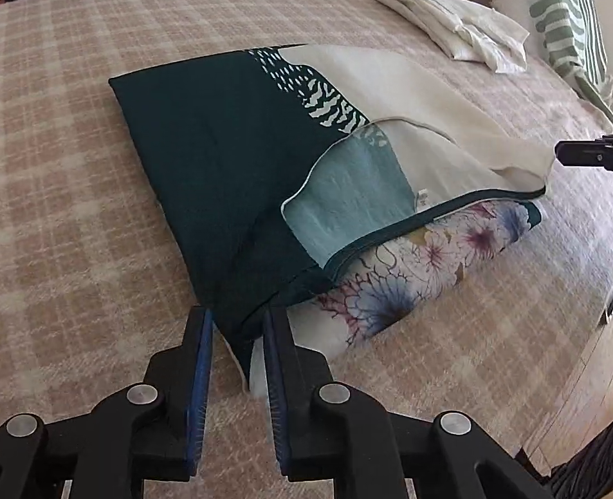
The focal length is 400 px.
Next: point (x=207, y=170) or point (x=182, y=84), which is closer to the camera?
Point (x=207, y=170).
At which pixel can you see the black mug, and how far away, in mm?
Not in the image.
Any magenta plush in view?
No.
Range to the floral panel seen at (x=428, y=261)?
~206 millimeters.
